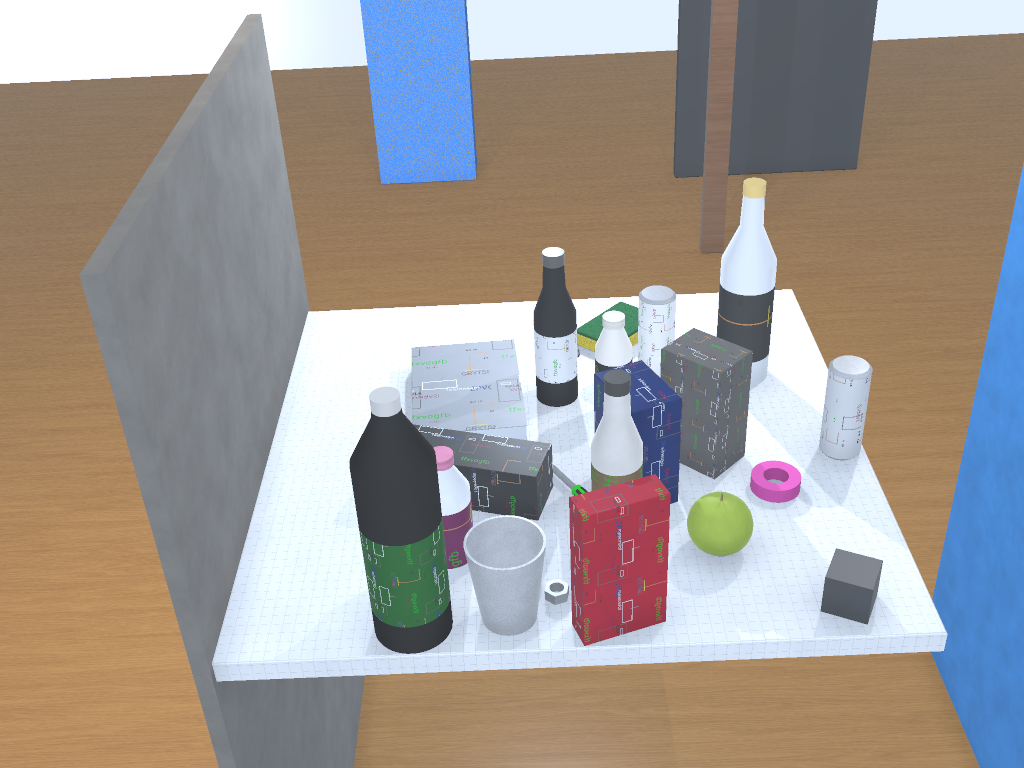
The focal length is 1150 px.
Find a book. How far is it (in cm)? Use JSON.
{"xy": [469, 388], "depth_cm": 163.0}
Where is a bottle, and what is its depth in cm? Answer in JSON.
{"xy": [555, 335], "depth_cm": 158.0}
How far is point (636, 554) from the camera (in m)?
1.21
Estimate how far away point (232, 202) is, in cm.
144.2
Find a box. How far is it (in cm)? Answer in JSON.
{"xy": [619, 558], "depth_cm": 120.4}
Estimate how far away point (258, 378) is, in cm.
153.8
